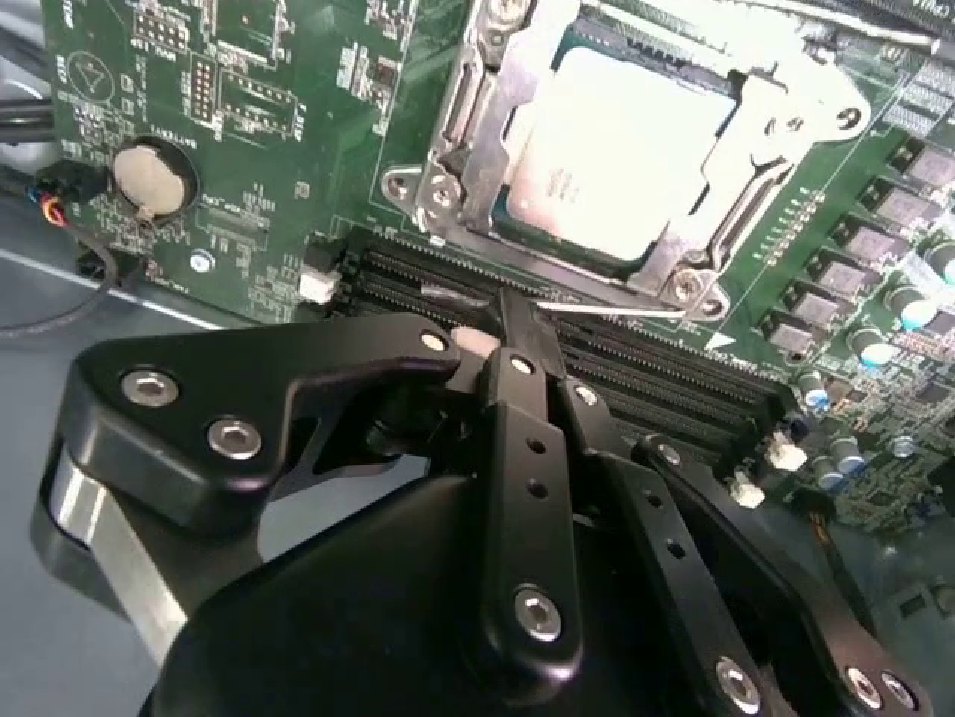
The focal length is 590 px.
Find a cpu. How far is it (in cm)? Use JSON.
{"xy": [621, 148], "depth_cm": 14.1}
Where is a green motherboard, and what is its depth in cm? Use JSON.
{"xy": [285, 166], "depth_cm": 16.3}
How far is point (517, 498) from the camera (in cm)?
7.8
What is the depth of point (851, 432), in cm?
19.2
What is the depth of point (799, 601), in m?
0.088
